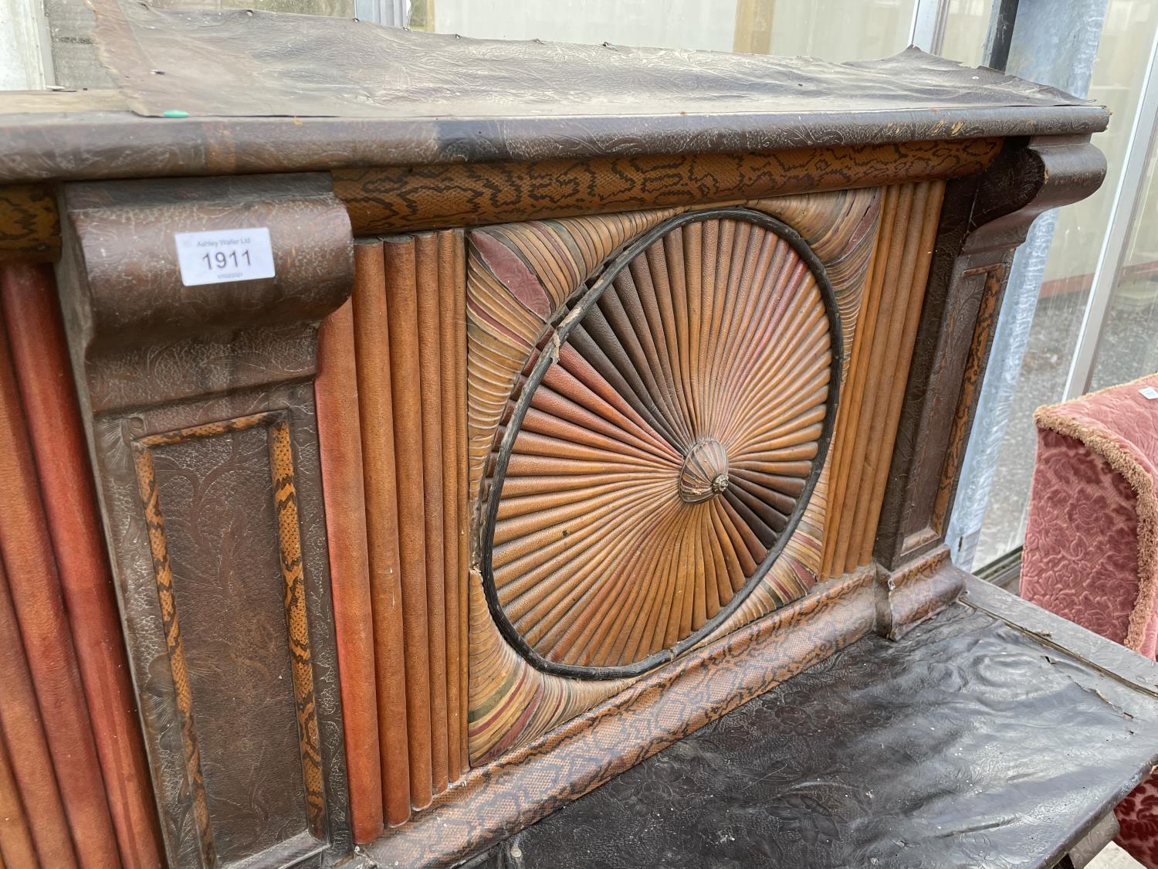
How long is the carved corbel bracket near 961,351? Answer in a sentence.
Along its longest axis, the carved corbel bracket near 961,351 measures 478 millimetres.
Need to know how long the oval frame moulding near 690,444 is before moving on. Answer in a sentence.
Physically, the oval frame moulding near 690,444 is about 401 millimetres in length.
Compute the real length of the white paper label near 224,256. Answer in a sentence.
The object referred to as the white paper label near 224,256 is roughly 52 millimetres long.
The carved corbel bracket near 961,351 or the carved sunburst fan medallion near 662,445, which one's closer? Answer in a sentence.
Checking the carved sunburst fan medallion near 662,445 against the carved corbel bracket near 961,351, the one with less depth is the carved sunburst fan medallion.
